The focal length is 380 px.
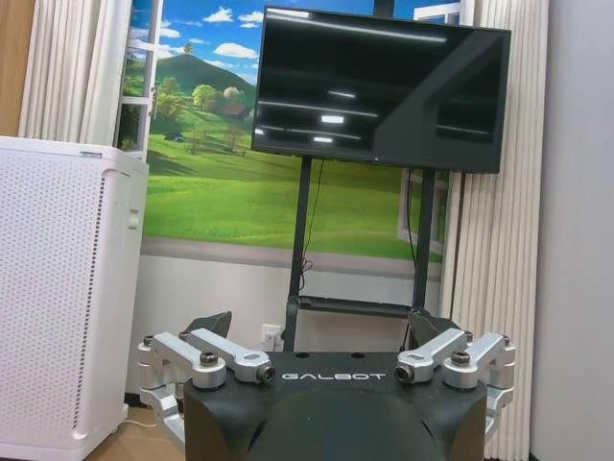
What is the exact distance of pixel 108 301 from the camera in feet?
4.118

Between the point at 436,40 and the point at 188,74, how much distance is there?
1.079 meters

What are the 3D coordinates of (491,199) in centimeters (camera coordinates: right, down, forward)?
(77.5, -14.0, 153.0)

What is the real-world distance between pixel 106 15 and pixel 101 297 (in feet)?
4.004

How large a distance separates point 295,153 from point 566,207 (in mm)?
1046

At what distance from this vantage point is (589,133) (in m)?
1.334

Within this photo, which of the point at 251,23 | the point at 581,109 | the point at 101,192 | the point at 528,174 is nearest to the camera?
the point at 101,192

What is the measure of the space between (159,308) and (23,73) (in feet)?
3.761

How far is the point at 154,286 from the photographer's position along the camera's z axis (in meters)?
1.706

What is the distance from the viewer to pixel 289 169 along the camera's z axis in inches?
66.75

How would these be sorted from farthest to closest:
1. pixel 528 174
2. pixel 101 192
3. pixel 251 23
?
1. pixel 251 23
2. pixel 528 174
3. pixel 101 192

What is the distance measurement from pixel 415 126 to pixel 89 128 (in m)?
1.333

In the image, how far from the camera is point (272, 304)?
1687 millimetres

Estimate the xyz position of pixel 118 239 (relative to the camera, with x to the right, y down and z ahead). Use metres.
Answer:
(-0.627, 0.021, 1.280)

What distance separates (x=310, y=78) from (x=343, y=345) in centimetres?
112.6

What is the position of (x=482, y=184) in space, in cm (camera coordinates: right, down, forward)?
(73.5, -19.9, 153.0)

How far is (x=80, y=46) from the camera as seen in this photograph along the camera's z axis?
1584 mm

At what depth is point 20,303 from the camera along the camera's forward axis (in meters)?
1.182

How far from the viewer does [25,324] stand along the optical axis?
1180 millimetres

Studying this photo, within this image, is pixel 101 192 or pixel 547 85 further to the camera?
pixel 547 85

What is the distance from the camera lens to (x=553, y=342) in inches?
56.14

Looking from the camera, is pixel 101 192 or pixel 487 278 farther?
pixel 487 278
